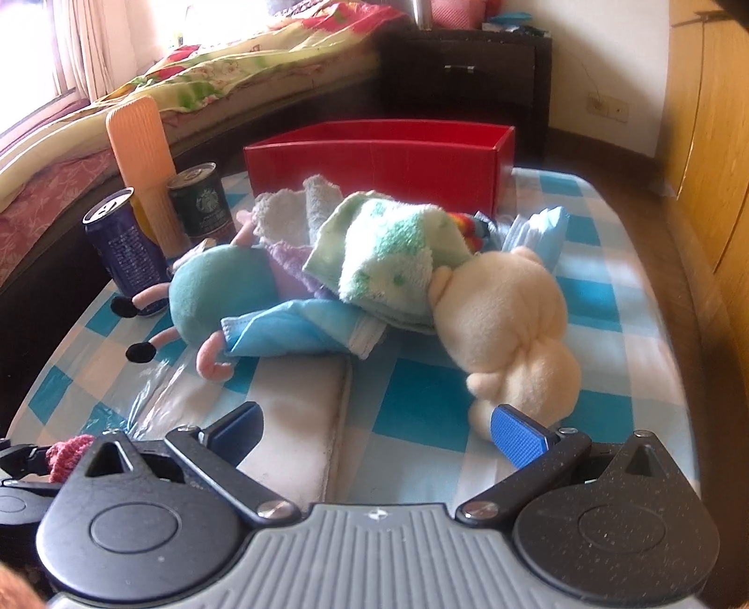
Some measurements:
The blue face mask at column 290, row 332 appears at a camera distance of 18 centimetres.
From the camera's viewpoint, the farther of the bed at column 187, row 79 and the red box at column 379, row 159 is the bed.
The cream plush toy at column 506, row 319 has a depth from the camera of 15 centimetres.
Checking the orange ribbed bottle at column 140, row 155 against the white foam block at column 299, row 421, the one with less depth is the white foam block.
